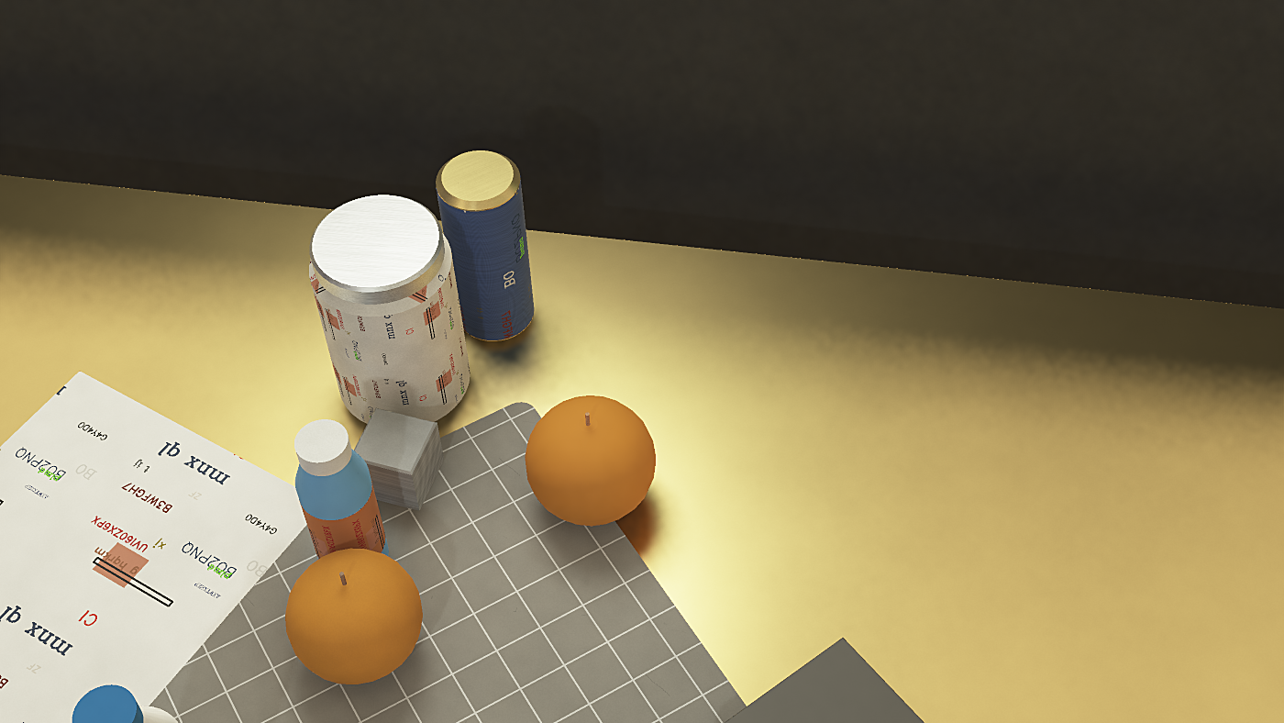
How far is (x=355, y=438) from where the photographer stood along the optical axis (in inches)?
41.49

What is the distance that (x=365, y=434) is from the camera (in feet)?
3.292

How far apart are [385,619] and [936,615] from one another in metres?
0.324

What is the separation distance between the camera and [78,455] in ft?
3.439

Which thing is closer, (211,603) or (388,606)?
(388,606)

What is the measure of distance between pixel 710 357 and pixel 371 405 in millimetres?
227

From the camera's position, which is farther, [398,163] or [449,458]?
[398,163]

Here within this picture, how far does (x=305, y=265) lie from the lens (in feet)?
3.775

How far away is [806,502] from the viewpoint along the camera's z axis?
1.016 metres

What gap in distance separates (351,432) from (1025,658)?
445 millimetres

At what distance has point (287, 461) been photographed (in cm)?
104.3

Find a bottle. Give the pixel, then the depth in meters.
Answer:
(337, 491), 0.915 meters

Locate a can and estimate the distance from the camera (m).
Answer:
(487, 243), 1.024 m

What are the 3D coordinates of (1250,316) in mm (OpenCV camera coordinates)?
(414, -31, 1106)

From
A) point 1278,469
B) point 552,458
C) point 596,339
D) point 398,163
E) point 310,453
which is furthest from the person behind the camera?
point 398,163

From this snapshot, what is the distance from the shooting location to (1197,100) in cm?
111.1

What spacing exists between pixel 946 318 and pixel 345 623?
46.3 cm

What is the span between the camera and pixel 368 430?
3.297ft

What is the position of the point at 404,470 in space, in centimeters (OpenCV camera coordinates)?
(-14.4, 6.6, 98.6)
